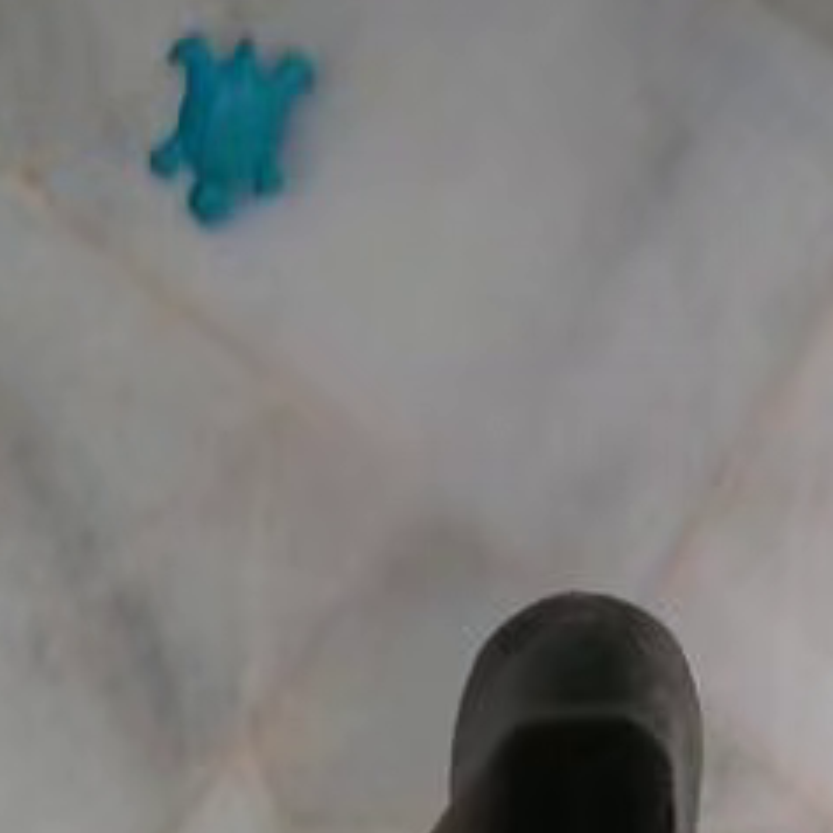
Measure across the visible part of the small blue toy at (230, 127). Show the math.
Real span: about 8.9 cm
Edges: (213, 227), (246, 44)
Apparent span = sqrt((246 - 213)^2 + (227 - 44)^2) = 186 px
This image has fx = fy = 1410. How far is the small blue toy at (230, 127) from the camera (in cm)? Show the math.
Depth = focal length * real span / apparent span = 1410 * 8.9 / 186 = 67.5 cm
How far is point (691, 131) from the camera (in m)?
0.675
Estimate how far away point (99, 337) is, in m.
0.676
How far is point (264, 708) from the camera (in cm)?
65.2
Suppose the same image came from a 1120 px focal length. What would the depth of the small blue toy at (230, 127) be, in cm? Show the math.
Depth = focal length * real span / apparent span = 1120 * 8.9 / 186 = 53.6 cm
